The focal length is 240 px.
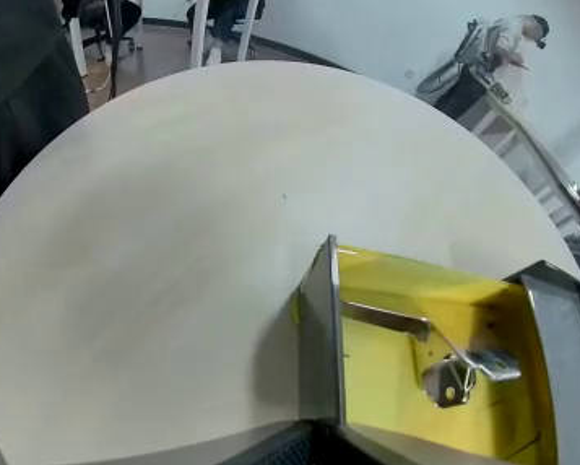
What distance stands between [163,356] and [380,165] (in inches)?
10.35

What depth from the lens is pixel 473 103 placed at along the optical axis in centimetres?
175.3

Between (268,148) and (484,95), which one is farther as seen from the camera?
(484,95)

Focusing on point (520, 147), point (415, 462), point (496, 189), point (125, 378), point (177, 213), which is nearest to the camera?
point (415, 462)

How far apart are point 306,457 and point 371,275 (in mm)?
107

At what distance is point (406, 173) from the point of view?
0.883 ft

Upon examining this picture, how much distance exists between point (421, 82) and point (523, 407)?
2732mm

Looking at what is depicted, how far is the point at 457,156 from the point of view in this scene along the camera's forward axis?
355mm

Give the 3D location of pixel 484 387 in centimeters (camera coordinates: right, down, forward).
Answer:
(14.6, 11.0, 12.3)

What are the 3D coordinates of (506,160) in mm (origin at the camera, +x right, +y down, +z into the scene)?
(2378, -970, 2209)

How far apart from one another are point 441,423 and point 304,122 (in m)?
0.303

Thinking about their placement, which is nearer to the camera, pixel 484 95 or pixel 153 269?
pixel 153 269

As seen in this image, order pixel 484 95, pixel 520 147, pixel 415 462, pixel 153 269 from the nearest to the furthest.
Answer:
pixel 415 462 < pixel 153 269 < pixel 484 95 < pixel 520 147

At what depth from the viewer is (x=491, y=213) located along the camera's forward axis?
0.289 meters

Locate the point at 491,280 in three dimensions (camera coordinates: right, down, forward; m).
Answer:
(0.141, 0.027, 0.136)

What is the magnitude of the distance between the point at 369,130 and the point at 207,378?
314mm

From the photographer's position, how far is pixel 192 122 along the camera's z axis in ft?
0.748

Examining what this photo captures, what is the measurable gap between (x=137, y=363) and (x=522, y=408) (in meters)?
0.260

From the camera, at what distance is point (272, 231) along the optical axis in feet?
0.572

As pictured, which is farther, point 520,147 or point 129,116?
point 520,147

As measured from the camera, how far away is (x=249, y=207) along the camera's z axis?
0.183 m

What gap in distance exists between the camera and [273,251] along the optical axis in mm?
166

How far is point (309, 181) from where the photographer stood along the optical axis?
21.5 cm
